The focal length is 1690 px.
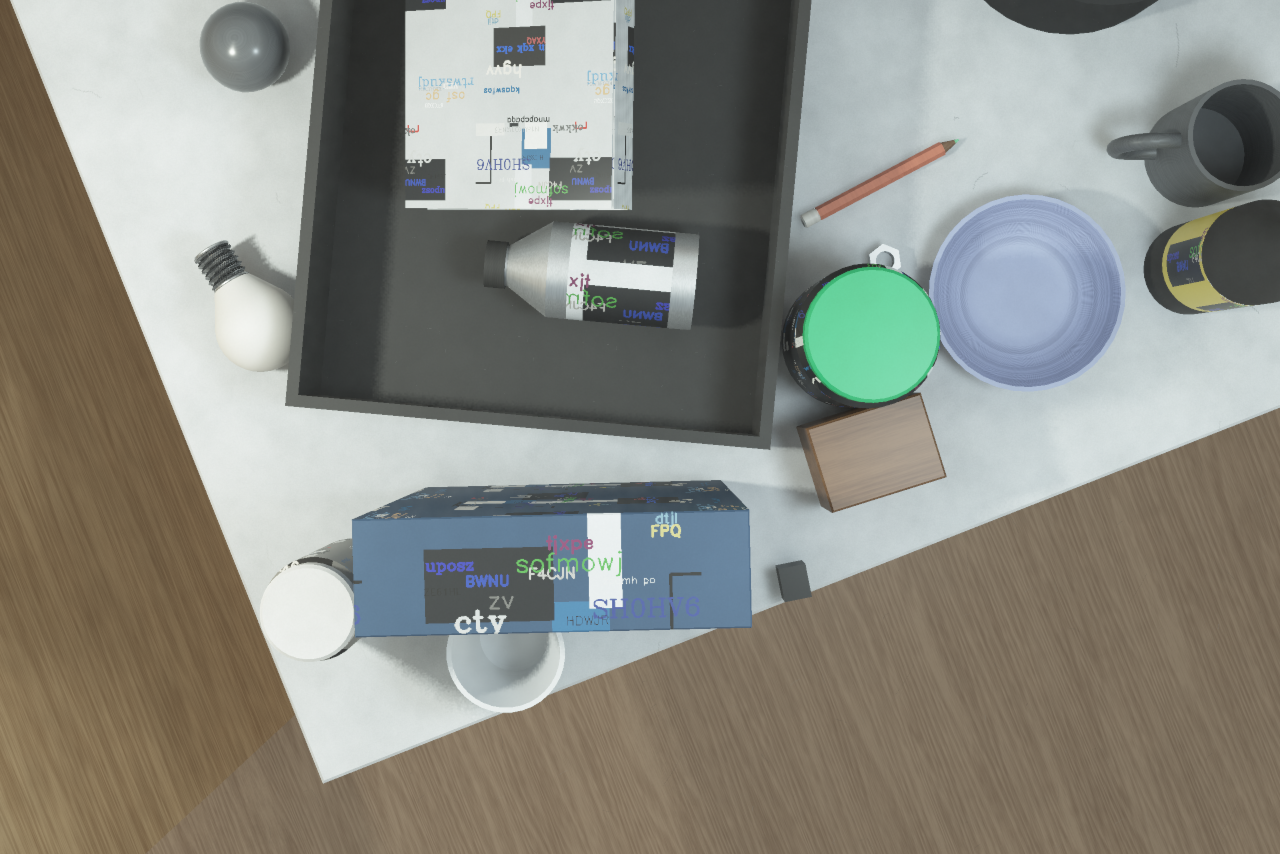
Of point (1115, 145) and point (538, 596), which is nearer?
point (538, 596)

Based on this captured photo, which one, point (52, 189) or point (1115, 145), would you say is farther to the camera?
point (52, 189)

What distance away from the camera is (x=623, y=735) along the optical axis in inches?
74.17

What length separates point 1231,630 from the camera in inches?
74.10

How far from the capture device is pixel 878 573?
6.170 feet

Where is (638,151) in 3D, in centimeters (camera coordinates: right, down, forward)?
(-0.1, -18.1, 110.8)

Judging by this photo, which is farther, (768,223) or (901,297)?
(768,223)

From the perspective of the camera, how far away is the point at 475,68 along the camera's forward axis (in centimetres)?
100.9

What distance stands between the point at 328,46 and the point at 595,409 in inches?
11.22

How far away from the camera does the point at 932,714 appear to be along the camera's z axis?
1884mm

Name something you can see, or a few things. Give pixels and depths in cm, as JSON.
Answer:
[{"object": "box", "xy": [553, 560], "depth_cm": 82.5}, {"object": "mug", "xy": [1219, 141], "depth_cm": 110.7}]

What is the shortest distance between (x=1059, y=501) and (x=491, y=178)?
41.60 inches

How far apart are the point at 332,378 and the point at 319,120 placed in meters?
0.173

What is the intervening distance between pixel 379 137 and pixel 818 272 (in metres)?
0.302

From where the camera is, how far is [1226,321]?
1113 millimetres

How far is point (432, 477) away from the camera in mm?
1115

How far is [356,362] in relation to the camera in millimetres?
1110

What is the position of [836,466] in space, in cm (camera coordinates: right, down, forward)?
(12.2, 2.4, 104.6)
